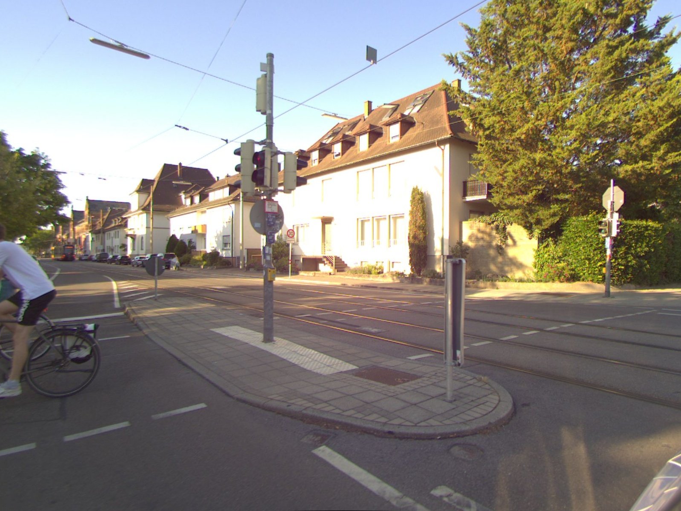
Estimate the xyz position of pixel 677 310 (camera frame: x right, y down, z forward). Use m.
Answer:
(9.13, 1.44, 11.43)

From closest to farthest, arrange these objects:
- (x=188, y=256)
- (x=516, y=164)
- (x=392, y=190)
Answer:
(x=516, y=164) < (x=392, y=190) < (x=188, y=256)

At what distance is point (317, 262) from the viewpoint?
32.7m

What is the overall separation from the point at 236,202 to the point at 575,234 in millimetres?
34918

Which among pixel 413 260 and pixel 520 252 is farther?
pixel 413 260

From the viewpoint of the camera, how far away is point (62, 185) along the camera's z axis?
4066 centimetres

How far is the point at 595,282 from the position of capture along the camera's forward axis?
1764cm

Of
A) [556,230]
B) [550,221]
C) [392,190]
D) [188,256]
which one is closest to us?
[550,221]

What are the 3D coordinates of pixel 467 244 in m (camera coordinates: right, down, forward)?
(6.59, -0.53, 21.82)

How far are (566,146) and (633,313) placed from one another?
7.39 meters

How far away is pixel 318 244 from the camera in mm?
32564

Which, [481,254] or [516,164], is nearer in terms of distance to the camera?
[516,164]

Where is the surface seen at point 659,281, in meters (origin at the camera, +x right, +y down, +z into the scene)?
(15.01, 1.16, 19.80)

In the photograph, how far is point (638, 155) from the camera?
19038 millimetres

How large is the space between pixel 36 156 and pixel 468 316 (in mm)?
43766

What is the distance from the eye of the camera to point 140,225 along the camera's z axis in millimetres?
70345

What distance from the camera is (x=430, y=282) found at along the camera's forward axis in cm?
2097

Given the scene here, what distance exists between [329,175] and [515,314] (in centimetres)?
2300

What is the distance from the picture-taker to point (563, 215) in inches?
782

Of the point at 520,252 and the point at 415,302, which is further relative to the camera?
the point at 520,252

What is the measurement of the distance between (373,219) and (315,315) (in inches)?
709

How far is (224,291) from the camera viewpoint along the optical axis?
16.3 metres

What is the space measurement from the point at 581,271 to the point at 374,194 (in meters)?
13.2
